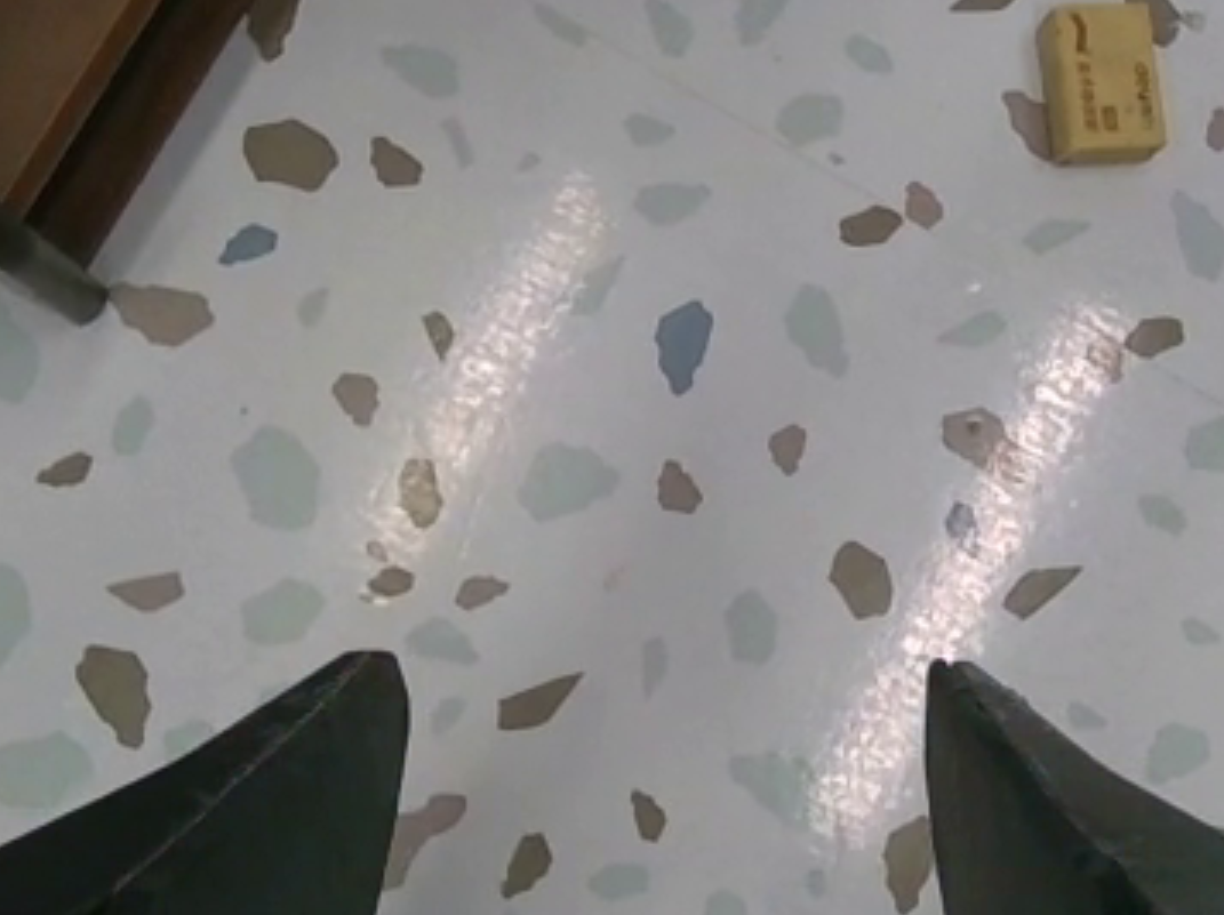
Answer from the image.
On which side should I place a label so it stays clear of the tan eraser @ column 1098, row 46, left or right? Left
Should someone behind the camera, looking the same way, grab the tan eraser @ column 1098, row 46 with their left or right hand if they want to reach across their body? Left
